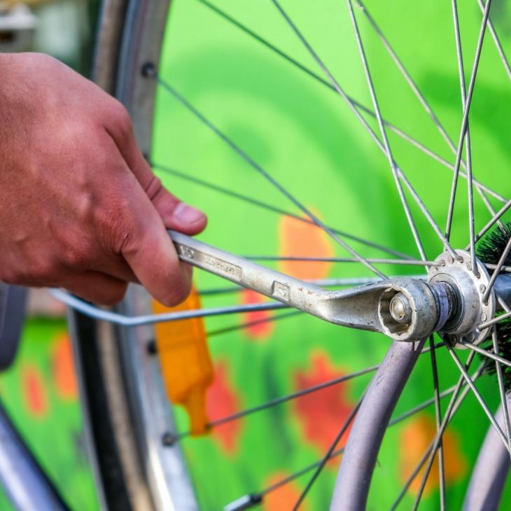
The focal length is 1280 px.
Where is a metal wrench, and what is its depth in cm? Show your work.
Pixel: (330, 306)
Edges: (179, 255), (435, 323)
Size in the image = √((435 - 179)² + (323 - 255)²) = 265 px
Actual size ≈ 10.8 cm
Depth = focal length · actual size / size in the image = 1280 · 10.8 / 265 = 52.2 cm
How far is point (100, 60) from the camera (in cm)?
79.1
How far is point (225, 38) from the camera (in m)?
0.900
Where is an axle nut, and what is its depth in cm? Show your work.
Pixel: (400, 309)
Edges: (396, 293), (404, 323)
Size in the image = √((404 - 396)² + (323 - 293)²) = 31 px
Actual size ≈ 1.2 cm
Depth = focal length · actual size / size in the image = 1280 · 1.2 / 31 = 49.5 cm
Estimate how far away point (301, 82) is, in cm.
84.3
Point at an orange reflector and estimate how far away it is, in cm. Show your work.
Pixel: (185, 361)
Edges: (178, 305), (197, 434)
Size in the image = √((197 - 178)² + (434 - 305)²) = 130 px
Actual size ≈ 7.9 cm
Depth = focal length · actual size / size in the image = 1280 · 7.9 / 130 = 77.8 cm
